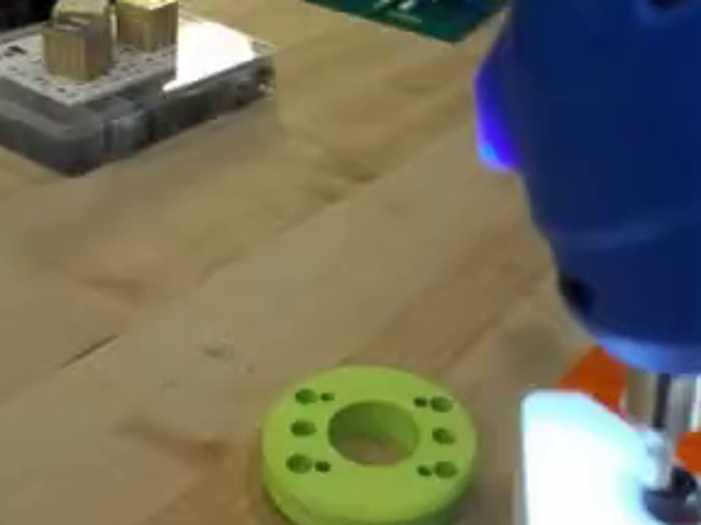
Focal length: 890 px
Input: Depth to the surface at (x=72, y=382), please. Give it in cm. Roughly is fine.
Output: 41 cm
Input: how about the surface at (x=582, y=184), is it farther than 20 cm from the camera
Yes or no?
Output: No
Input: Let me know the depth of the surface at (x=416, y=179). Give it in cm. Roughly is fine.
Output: 60 cm
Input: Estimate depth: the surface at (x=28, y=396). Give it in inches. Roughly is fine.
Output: 16 in
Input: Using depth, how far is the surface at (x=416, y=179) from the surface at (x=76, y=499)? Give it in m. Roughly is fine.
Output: 0.32 m
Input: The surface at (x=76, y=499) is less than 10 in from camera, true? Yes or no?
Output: No
